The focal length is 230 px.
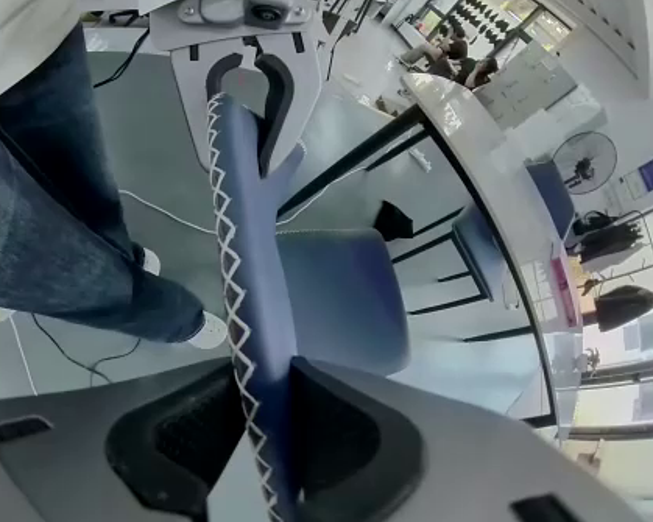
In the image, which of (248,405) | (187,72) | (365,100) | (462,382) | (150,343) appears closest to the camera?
(248,405)

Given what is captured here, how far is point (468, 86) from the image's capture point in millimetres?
2613

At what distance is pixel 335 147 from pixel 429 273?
953 mm

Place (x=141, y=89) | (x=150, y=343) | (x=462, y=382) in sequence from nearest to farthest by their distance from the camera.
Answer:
(x=150, y=343) → (x=141, y=89) → (x=462, y=382)

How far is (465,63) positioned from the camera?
250.9cm

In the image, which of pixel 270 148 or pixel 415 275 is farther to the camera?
pixel 415 275

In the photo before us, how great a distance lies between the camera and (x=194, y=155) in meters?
0.915

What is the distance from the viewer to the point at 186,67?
109 millimetres

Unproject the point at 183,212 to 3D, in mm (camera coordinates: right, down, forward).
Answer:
(-586, -199, 838)

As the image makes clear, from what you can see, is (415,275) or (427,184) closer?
(415,275)

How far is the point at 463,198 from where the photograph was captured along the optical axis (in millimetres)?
1913

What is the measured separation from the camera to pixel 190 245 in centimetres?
82.3

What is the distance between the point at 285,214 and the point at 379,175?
747mm

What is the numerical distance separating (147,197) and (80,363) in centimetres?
70.8

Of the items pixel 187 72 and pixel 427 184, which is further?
pixel 427 184

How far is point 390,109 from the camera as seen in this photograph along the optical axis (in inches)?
83.13

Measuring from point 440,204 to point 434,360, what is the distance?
1.069 metres

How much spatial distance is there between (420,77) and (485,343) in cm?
182.5

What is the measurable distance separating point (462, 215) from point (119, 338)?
143.9 centimetres

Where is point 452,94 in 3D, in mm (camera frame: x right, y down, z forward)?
(406, -489, 600)

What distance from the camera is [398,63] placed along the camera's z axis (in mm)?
3098

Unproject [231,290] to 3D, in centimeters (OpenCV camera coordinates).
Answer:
(-3.8, 1.2, 8.9)

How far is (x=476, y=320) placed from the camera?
5.338ft
